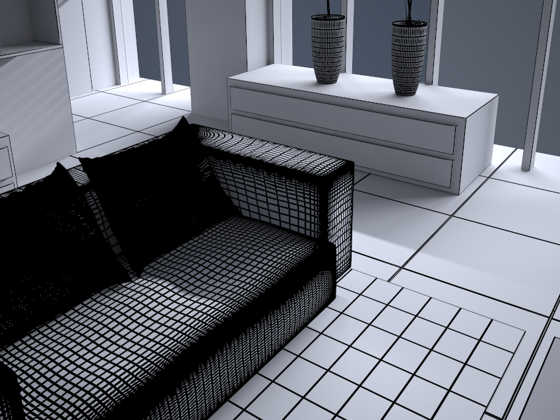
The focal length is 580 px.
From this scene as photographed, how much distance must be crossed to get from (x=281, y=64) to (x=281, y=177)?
2.33 meters

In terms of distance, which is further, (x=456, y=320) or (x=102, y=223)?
(x=456, y=320)

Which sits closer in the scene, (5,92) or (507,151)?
(5,92)

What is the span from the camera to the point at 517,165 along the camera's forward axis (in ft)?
11.9

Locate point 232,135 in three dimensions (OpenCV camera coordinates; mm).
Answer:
(-210, -328, 2548)

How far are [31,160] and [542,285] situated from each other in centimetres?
297

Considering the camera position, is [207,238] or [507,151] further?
[507,151]

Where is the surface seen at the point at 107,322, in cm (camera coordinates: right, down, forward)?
(-51, 33, 178)

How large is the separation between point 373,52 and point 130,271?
530 inches

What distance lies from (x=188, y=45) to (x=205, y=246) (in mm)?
2727

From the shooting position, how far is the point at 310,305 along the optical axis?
208 cm

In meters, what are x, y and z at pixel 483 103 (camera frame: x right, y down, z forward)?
(1.17, -0.61, 3.31)

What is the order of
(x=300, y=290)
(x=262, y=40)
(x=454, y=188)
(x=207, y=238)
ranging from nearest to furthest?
1. (x=300, y=290)
2. (x=207, y=238)
3. (x=454, y=188)
4. (x=262, y=40)

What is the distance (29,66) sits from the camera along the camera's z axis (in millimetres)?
3448

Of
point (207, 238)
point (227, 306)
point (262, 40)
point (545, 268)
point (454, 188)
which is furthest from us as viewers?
point (262, 40)

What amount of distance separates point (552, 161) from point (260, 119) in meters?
1.88

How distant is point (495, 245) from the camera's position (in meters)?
2.77

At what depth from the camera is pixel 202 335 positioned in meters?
1.71

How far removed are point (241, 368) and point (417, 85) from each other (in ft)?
7.30

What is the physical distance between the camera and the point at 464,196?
10.7 feet

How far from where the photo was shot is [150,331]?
1.74 m

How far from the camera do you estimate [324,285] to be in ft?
7.03

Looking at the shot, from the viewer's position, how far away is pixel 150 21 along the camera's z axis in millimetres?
9805
